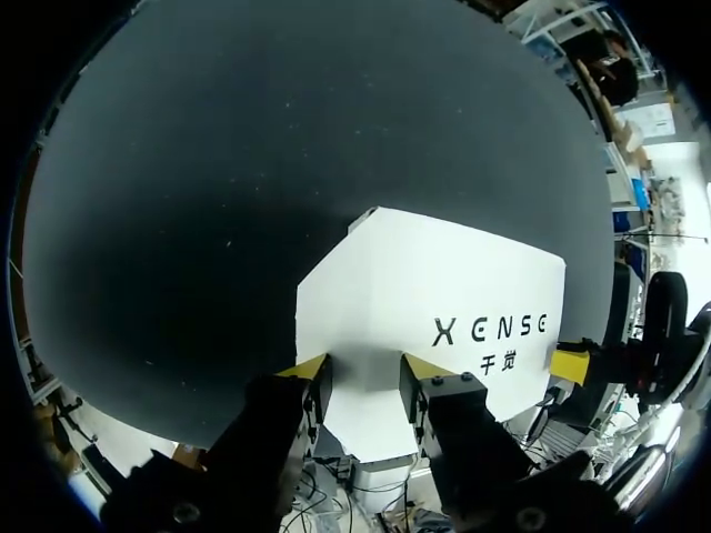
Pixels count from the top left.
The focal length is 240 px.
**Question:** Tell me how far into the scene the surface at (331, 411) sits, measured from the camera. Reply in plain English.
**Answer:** 116 mm from the camera.

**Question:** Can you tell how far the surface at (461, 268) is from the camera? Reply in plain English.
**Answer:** About 126 mm from the camera.

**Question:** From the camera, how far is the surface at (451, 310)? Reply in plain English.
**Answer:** About 126 mm from the camera.

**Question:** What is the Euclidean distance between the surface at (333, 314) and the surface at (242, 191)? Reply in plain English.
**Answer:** I'd say 95 mm.

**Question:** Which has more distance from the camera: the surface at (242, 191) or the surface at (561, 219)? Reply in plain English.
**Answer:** The surface at (561, 219) is more distant.

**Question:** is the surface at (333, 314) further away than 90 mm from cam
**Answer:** Yes

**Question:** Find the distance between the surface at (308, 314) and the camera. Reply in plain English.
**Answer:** 120 mm, roughly.

